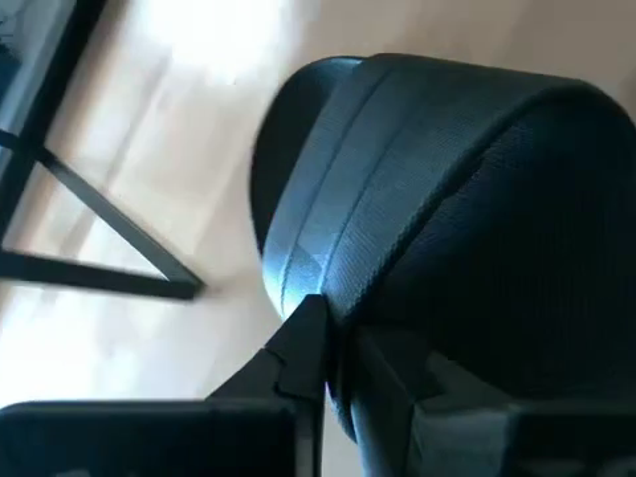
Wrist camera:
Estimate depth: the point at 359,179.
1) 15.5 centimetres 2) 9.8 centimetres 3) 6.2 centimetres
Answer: 2) 9.8 centimetres
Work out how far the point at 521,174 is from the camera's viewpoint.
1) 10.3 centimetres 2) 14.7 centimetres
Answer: 1) 10.3 centimetres
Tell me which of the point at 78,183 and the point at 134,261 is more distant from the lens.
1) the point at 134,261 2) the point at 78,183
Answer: 2) the point at 78,183
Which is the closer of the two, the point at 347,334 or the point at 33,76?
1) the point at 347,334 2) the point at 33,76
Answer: 1) the point at 347,334
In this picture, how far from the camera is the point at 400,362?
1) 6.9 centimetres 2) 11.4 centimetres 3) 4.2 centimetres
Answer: 1) 6.9 centimetres
